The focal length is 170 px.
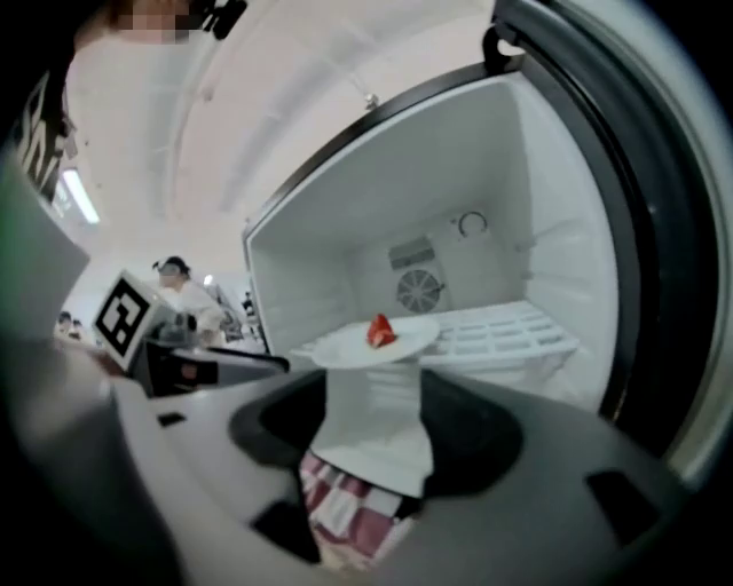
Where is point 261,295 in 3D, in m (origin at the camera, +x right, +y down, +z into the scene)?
(-0.169, 0.012, 0.244)

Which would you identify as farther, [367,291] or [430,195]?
[367,291]

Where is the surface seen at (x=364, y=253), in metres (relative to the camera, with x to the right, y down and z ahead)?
(-0.012, -0.076, 0.373)

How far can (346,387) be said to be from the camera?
0.35m

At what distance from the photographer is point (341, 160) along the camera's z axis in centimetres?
12.9

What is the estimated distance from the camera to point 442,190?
0.671 feet

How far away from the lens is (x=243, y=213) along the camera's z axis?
274.1 centimetres

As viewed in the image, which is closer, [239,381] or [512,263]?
[239,381]

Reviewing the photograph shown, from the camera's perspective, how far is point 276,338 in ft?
0.82

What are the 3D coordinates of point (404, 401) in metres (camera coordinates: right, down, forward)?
(0.080, 0.259, 0.350)

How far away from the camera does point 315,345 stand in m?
0.28

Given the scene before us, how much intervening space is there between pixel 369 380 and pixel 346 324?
163mm

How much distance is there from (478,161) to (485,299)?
20.9cm

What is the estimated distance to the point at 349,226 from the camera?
0.27 m

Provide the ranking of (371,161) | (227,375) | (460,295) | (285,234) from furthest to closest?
1. (460,295)
2. (285,234)
3. (371,161)
4. (227,375)

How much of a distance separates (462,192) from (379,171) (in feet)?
0.46

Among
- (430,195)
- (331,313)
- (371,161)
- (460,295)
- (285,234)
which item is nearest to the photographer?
(371,161)

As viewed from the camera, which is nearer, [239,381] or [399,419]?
[239,381]

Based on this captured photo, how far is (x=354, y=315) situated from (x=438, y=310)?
0.640ft

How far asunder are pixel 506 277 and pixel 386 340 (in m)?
0.23

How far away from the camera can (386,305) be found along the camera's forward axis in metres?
0.36

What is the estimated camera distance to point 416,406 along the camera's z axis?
0.32 m

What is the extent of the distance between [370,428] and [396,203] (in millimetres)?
403
